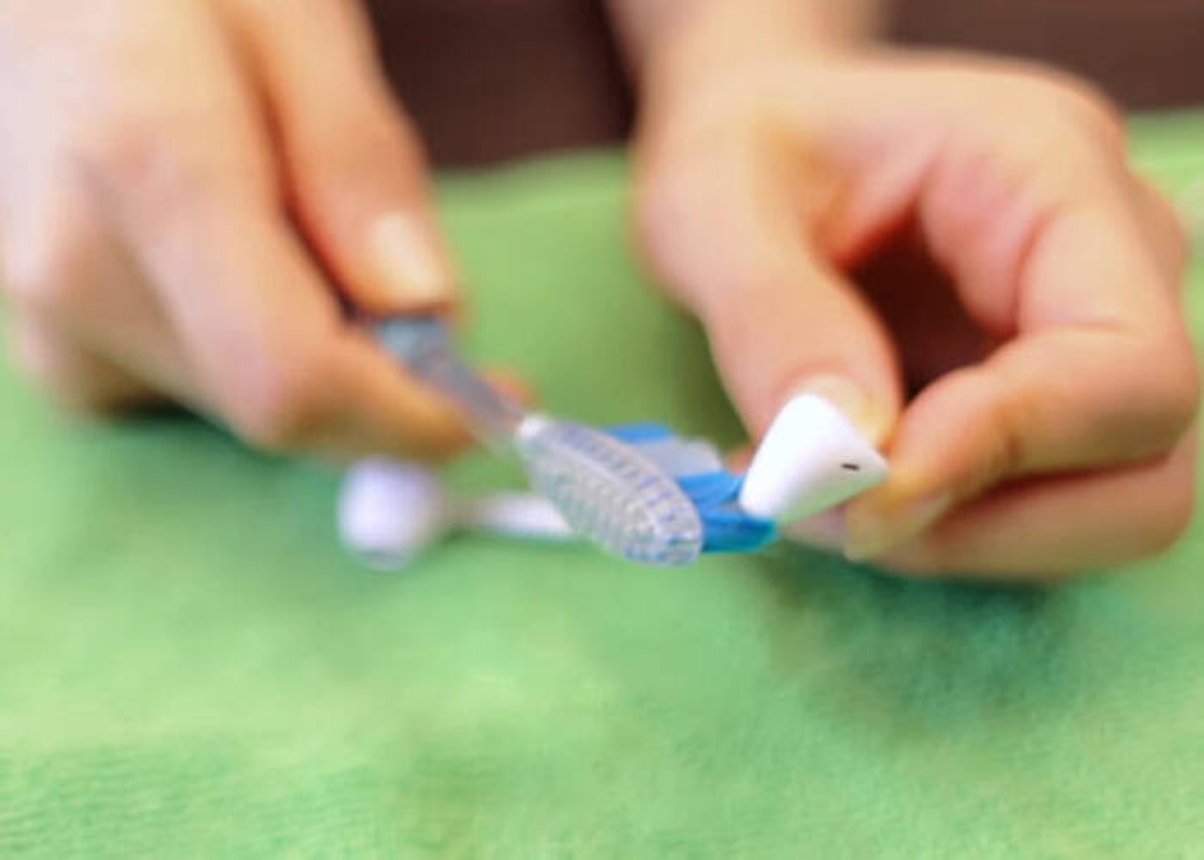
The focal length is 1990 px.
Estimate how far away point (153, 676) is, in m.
0.295
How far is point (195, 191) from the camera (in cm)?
31.1
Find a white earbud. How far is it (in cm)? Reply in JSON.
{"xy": [427, 513], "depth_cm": 32.3}
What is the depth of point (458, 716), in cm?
28.2
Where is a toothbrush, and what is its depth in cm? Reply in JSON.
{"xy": [561, 454], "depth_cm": 28.4}
